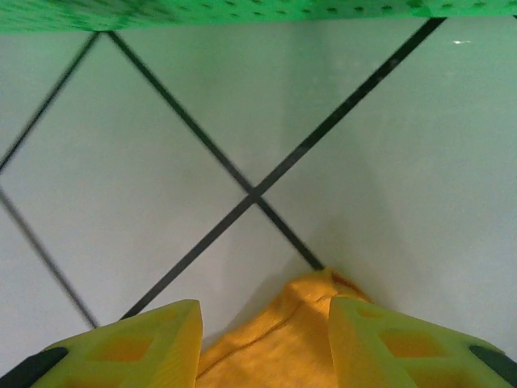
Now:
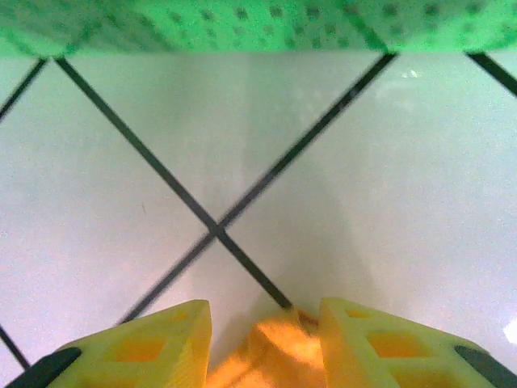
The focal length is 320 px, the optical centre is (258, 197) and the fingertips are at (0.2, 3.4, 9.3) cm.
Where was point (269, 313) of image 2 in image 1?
[302, 274]
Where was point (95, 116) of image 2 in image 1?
[142, 86]
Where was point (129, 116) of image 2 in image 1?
[174, 86]
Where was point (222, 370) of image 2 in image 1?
[255, 324]
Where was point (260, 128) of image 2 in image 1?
[298, 99]
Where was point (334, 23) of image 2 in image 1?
out of view
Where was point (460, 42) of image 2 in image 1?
[513, 4]
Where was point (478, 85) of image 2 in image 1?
out of view
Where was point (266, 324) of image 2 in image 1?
[299, 283]
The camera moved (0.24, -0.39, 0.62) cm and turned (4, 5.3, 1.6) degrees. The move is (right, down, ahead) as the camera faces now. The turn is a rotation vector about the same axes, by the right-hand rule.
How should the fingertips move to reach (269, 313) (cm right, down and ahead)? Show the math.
Same point in image 1: (302, 274)
Lens distortion: small
Without the rotation = (302, 274) rotated by (-4, -5.3, -1.6) degrees = (275, 296)
Shift in y = 296 − 313 = -17 px
Pixels from centre = 296 − 197 = 99 px
Depth = (focal length × move down − pixels from centre × move ahead) ÷ shift = (320 × (-0.39) − 99 × 0.62) ÷ (-17) = (-124.8 − 61.38) ÷ (-17) = -186.18 ÷ (-17) = 11.0 cm
Right of the camera = (x − centre x) × depth ÷ focal length = (269 − 258) × 11.0 ÷ 320 = 0.4 cm
Down from the camera = (y − centre y) × depth ÷ focal length = (313 − 197) × 11.0 ÷ 320 = 4.0 cm
From the fingertips = (right, down, depth) − fingertips = (0.4, 4.0, 11.0) − (0.2, 3.4, 9.3) = (0.2, 0.6, 1.7) cm
Would the fingertips close on that exact spot? maybe
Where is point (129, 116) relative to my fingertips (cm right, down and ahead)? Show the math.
Same point in image 1: (174, 86)
Lens distortion: small
Without the rotation = (174, 86) rotated by (-4, -5.3, -1.6) degrees = (141, 110)
Shift in x = 141 − 129 = 12 px
Pixels from centre = 141 − 258 = -117 px
Depth = (focal length × move right − pixels from centre × move ahead) ÷ shift = (320 × 0.24 − (-117) × 0.62) ÷ 12 = (76.8 − (-72.54)) ÷ 12 = 149.34 ÷ 12 = 12.4 cm
Right of the camera = (x − centre x) × depth ÷ focal length = (129 − 258) × 12.4 ÷ 320 = -5.0 cm
Down from the camera = (y − centre y) × depth ÷ focal length = (116 − 197) × 12.4 ÷ 320 = -3.1 cm
From the fingertips = (right, down, depth) − fingertips = (-5.0, -3.1, 12.4) − (0.2, 3.4, 9.3) = (-5.2, -6.5, 3.1) cm
Would the fingertips close on that exact spot? no
